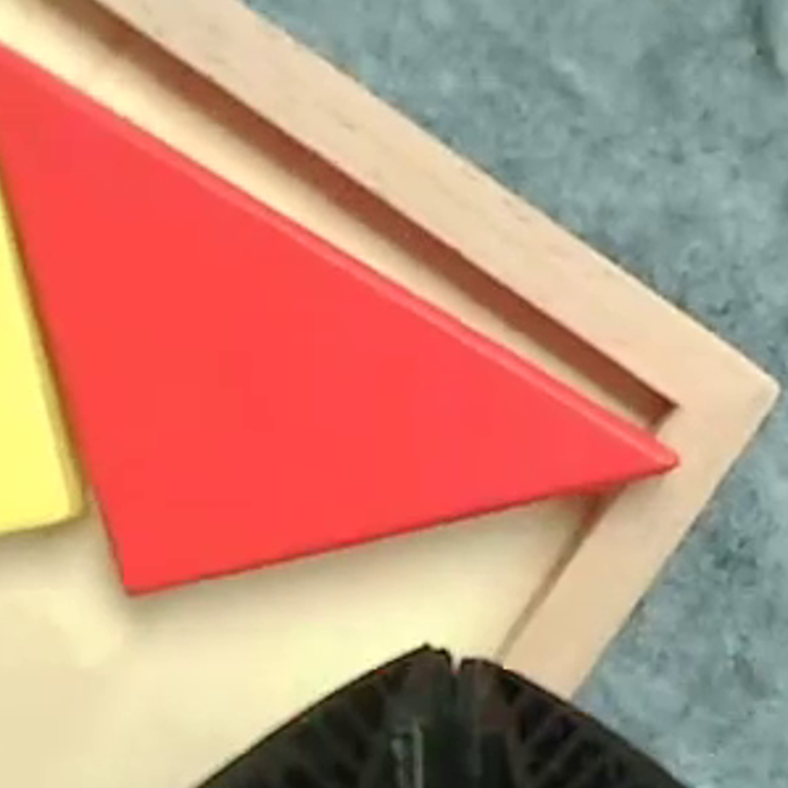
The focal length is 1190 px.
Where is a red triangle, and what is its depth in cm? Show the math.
Pixel: (272, 404)
Edge pixels: (125, 577), (326, 243)
Size in the image = sqrt((326 - 125)**2 + (577 - 243)**2) = 390 px
True size ~ 4.5 cm
Depth = focal length * true size / size in the image = 1190 * 4.5 / 390 = 13.7 cm
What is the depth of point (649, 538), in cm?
14.4
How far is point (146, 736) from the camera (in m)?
0.15
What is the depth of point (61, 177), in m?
0.13
